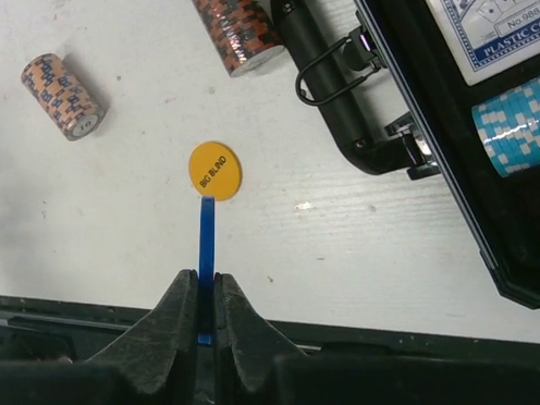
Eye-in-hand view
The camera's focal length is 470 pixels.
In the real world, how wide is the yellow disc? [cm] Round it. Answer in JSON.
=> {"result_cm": 5}
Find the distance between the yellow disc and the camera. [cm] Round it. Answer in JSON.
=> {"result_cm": 38}
